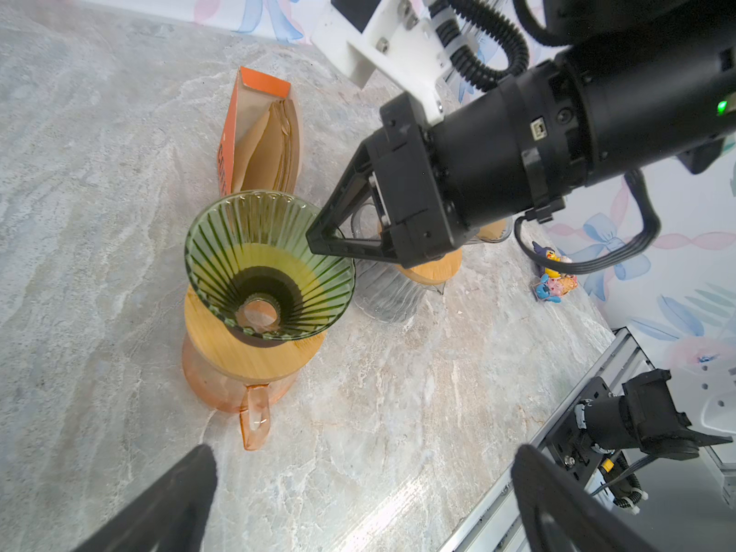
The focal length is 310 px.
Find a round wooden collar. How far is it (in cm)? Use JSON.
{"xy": [253, 365], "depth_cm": 20.5}
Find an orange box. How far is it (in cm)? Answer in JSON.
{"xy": [260, 146], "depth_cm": 33.2}
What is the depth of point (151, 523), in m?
0.066
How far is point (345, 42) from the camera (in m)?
0.158
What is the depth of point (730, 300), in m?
0.538
